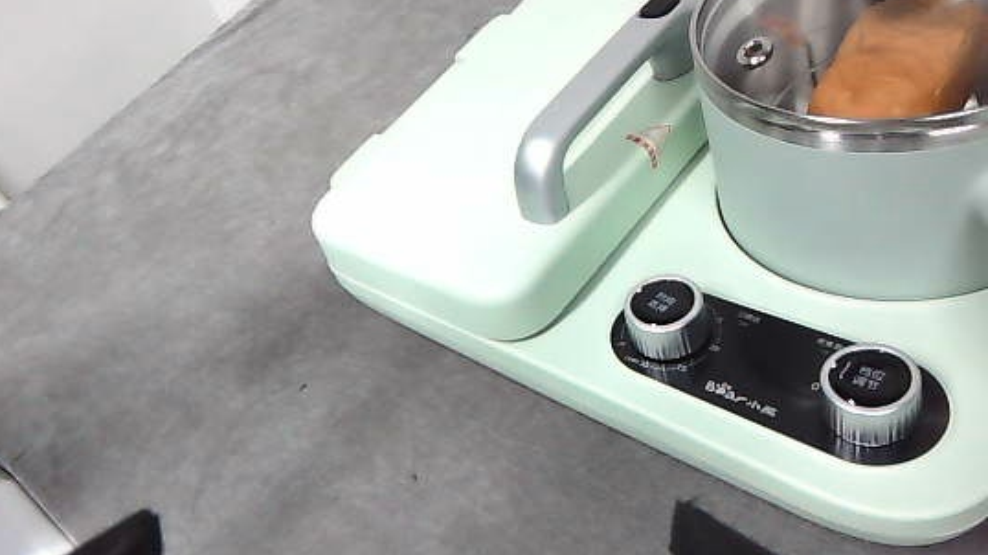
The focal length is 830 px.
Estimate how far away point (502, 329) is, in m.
0.395
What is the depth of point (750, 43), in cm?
32.9
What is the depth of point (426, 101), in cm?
50.4
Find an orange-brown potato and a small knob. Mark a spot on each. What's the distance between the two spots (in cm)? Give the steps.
Orange-brown potato: pixel (911, 57), depth ≈ 30.6 cm
Small knob: pixel (871, 385), depth ≈ 30.1 cm
Gap in the image plane ≈ 12.2 cm
Depth gap = 30.6 - 30.1 = 0.5 cm
Distance = √(gap in the image plane² + depth gap²) = √(12.2² + 0.5²) = 12.2 cm
